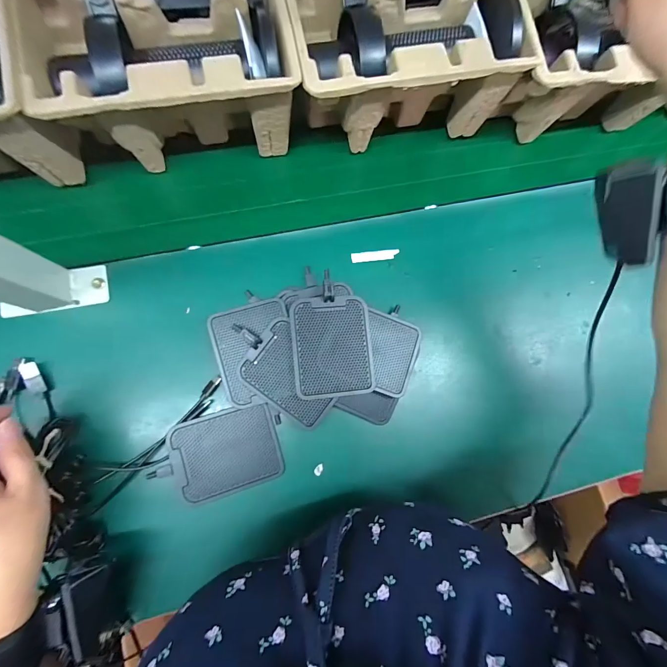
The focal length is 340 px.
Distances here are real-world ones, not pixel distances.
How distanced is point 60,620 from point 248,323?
26.7 centimetres

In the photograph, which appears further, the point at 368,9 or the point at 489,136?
the point at 489,136

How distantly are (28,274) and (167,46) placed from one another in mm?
245

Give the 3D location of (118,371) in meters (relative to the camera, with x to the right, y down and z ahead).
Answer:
(-0.280, 0.050, 0.439)

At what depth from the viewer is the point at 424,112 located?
1.312 ft

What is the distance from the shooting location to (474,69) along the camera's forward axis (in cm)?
31.6

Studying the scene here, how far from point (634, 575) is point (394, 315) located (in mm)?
255

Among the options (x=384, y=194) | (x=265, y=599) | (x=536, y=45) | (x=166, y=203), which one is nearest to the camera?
(x=265, y=599)

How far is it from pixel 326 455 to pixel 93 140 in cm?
41.2

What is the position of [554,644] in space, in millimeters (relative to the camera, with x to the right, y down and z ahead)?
(106, 149, 161)

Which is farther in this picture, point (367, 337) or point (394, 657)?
point (367, 337)

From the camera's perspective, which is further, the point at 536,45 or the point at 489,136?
the point at 489,136

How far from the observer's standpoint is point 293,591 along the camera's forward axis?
0.204 m

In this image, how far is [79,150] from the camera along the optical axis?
355 millimetres

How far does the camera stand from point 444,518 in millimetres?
231

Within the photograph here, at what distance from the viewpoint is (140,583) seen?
0.324 metres

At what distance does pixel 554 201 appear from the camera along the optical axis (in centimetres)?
39.3

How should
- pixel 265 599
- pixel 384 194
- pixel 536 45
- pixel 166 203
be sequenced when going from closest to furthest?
pixel 265 599
pixel 536 45
pixel 166 203
pixel 384 194

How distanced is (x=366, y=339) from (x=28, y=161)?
1.171ft

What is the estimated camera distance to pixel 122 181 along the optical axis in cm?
38.5

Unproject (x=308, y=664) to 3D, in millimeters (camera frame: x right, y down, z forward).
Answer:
(-12, 160, 162)

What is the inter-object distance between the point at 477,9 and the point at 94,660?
0.674m

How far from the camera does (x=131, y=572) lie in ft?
1.059
